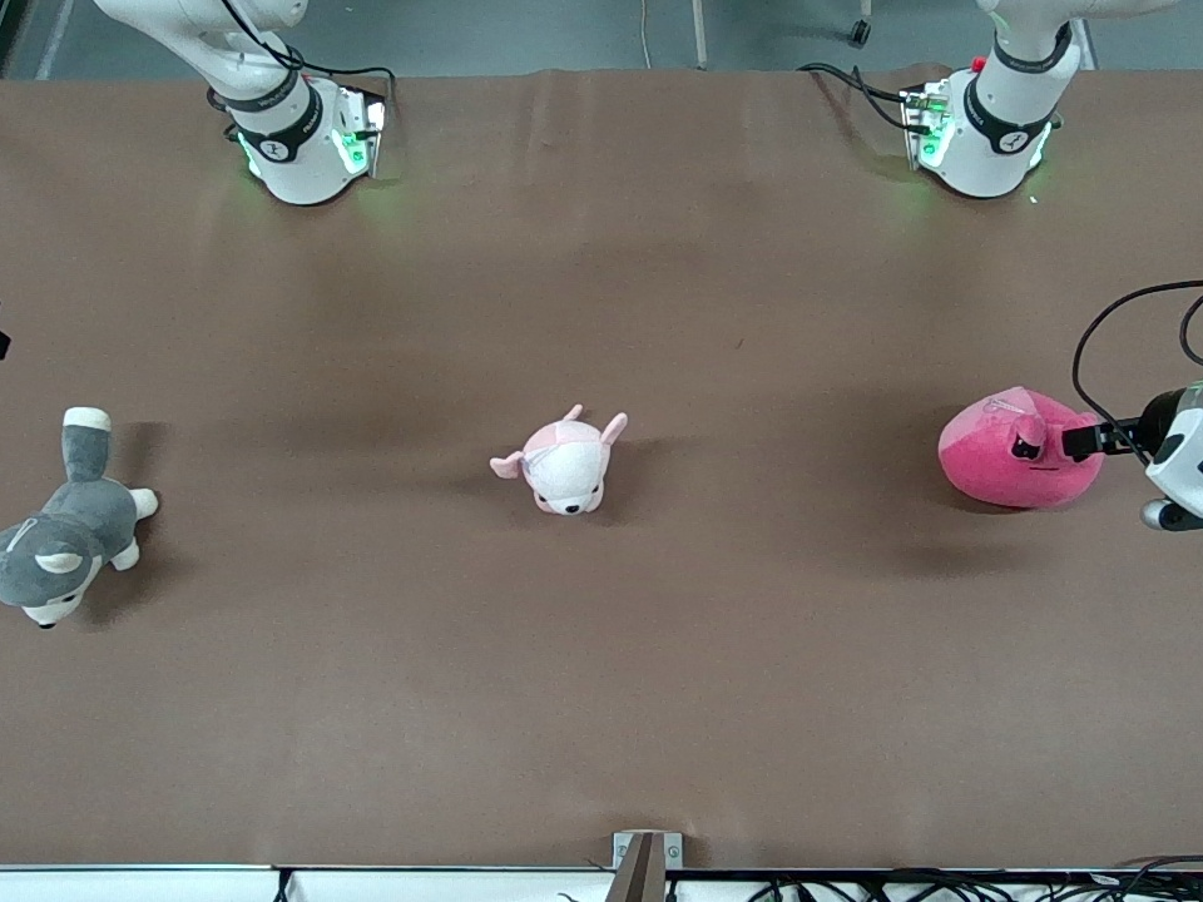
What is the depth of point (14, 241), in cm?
127.3
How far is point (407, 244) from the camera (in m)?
1.268
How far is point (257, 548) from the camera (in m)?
1.101
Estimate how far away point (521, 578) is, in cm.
108.2
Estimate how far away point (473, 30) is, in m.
2.482
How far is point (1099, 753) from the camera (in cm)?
99.4
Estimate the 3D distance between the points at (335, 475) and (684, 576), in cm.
49.9
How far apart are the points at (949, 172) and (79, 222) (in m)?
1.358
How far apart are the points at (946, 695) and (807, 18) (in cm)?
217.8
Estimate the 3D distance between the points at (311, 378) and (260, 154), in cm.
34.0
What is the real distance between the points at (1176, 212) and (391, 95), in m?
1.253
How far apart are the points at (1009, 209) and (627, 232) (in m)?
0.586
